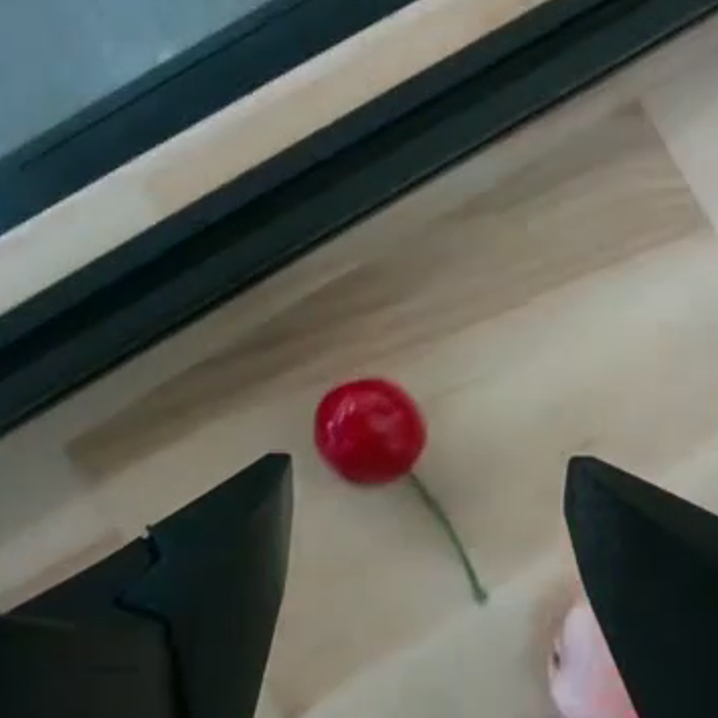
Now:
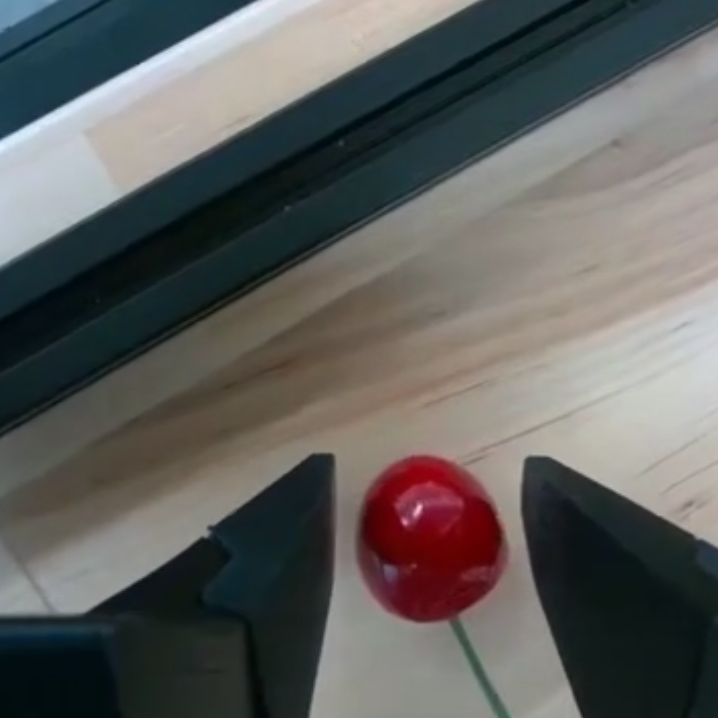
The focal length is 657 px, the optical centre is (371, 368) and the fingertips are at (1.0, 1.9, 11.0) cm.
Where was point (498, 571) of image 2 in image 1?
[419, 447]
